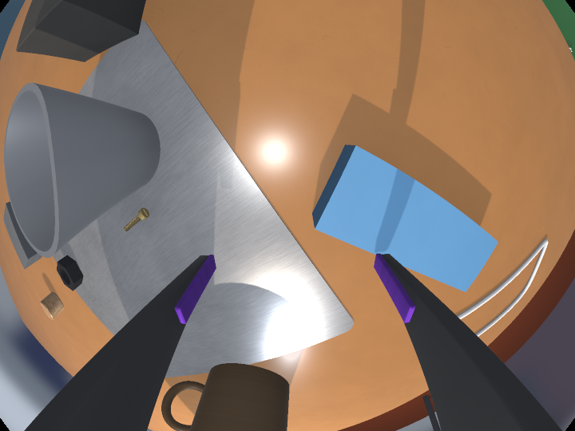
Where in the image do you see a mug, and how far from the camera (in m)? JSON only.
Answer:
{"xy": [235, 401], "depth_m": 0.136}

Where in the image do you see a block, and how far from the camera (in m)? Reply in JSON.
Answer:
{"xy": [400, 219], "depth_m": 0.098}

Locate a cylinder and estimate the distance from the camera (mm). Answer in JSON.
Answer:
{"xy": [57, 303], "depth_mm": 182}

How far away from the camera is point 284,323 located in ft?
0.500

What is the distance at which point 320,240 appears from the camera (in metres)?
0.129

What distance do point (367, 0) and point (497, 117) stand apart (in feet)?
0.388

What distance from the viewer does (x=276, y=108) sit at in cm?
10.6

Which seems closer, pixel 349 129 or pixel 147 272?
pixel 349 129

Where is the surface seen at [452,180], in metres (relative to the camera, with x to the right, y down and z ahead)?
(0.106, -0.022, 0.111)

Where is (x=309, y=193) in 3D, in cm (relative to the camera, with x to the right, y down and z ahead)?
(1.2, -1.2, 12.0)

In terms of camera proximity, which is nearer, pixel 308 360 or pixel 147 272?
pixel 147 272

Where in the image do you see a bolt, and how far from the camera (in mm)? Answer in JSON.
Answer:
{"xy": [141, 215], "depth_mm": 121}

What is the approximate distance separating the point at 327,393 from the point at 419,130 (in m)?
0.278

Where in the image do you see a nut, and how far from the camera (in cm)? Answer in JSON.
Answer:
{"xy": [72, 272], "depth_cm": 14.4}

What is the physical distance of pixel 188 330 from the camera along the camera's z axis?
0.165m

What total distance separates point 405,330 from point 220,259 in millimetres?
164

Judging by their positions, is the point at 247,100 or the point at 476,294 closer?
the point at 247,100

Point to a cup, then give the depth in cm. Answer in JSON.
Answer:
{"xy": [81, 161], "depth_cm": 5.1}

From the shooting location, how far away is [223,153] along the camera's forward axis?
11.4cm

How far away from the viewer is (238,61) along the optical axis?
97 millimetres

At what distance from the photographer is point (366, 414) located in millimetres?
228

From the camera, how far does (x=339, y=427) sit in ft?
0.827

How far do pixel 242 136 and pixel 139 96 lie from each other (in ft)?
0.256
